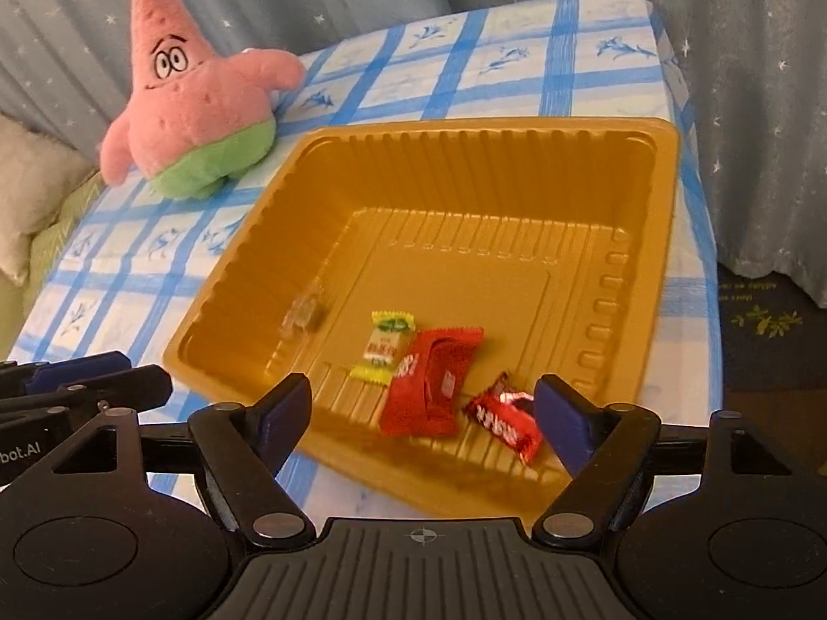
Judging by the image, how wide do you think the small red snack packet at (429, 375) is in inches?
1.4 inches
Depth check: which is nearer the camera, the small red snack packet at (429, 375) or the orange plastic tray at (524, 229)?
The small red snack packet
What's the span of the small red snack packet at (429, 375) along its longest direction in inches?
2.4 inches
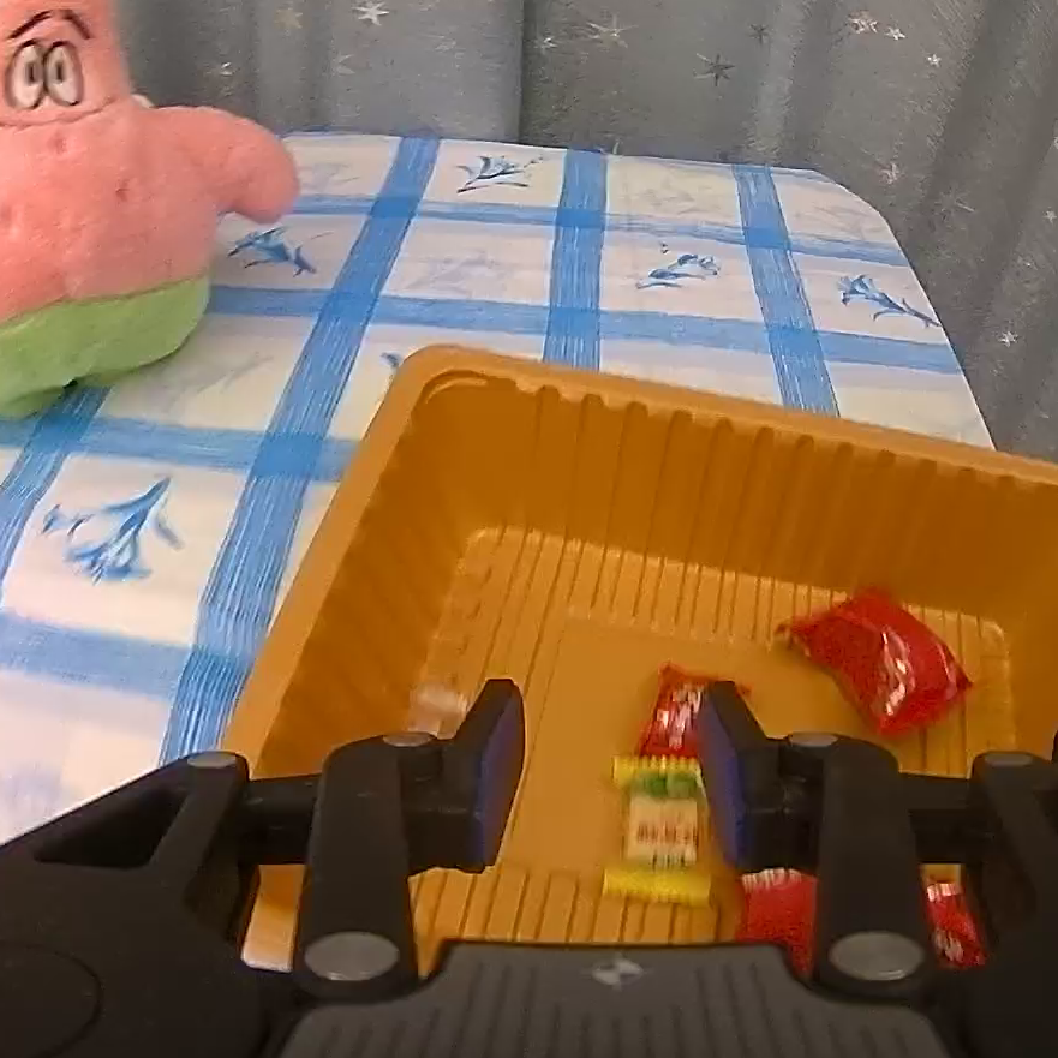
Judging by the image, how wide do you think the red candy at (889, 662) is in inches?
1.4 inches
